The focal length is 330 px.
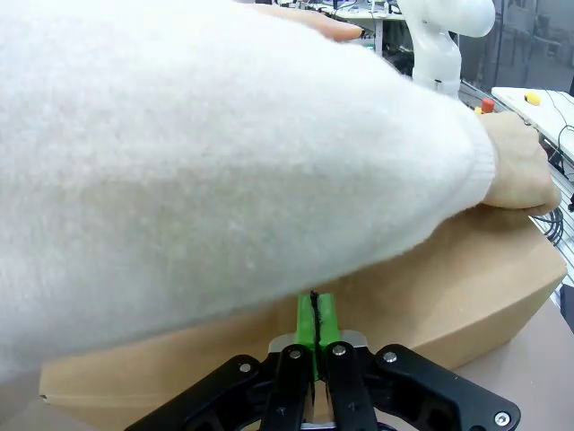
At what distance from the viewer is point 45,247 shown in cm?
5.9

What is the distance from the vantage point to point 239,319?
16.6 centimetres

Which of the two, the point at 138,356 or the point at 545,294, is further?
the point at 545,294

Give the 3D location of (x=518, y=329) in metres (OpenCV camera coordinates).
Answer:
(0.196, 0.092, 0.212)

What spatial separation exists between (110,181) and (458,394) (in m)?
0.102

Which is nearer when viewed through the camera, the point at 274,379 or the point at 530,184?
the point at 274,379

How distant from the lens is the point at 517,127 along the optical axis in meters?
0.200

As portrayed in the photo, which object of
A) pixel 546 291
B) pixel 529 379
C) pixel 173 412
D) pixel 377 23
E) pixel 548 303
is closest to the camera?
pixel 173 412

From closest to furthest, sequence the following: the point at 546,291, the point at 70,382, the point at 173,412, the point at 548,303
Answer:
1. the point at 173,412
2. the point at 70,382
3. the point at 546,291
4. the point at 548,303

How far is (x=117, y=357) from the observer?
14.9cm

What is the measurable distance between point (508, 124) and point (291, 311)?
0.214 m

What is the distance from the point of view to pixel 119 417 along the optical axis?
0.145 m

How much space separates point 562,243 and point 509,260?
50.2 centimetres

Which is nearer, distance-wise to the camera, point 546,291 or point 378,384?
point 378,384

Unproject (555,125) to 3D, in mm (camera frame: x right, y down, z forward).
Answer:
(789, -276, 683)

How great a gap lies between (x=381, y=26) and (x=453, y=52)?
5.398ft

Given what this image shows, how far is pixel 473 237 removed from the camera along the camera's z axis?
19.4 centimetres

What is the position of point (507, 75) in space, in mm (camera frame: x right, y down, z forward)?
(2196, -1426, 2463)

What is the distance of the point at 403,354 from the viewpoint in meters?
0.094

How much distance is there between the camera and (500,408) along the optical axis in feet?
0.201

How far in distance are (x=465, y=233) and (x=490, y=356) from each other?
0.420 feet

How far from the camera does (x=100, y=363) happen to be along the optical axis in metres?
0.146

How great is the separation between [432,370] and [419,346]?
71mm
